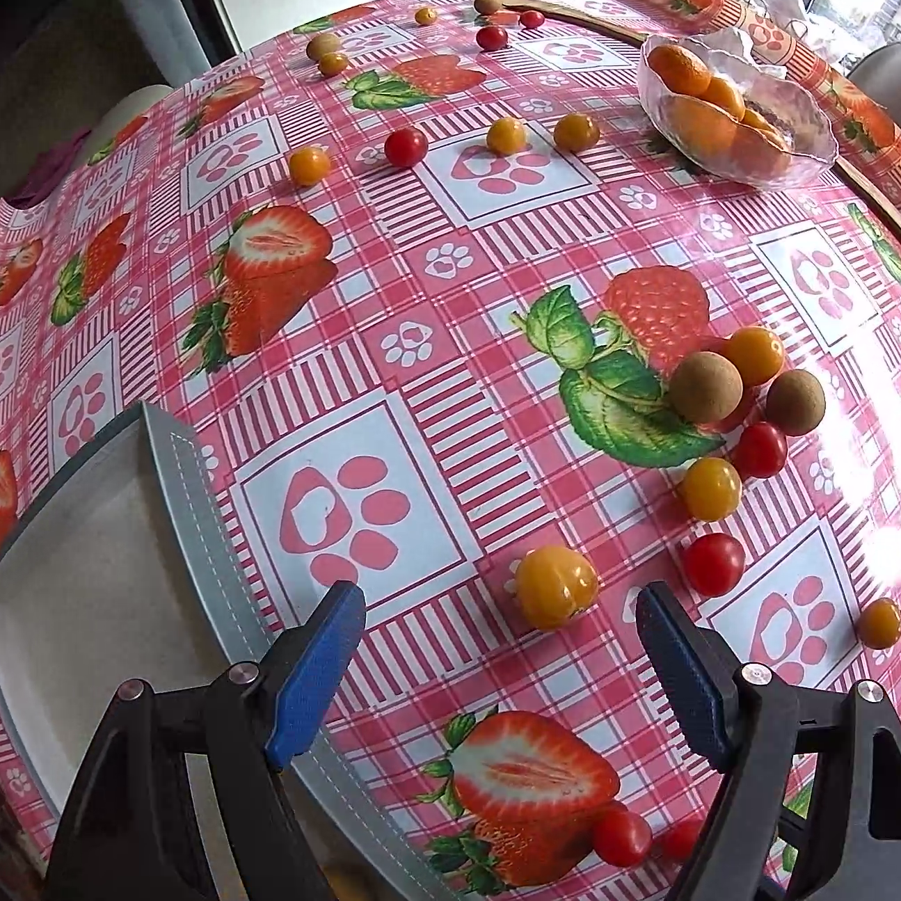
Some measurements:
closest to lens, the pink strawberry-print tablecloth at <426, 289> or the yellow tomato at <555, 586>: The yellow tomato
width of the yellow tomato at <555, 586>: 0.9 inches
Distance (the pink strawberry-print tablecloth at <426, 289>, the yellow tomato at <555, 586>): 4.6 inches
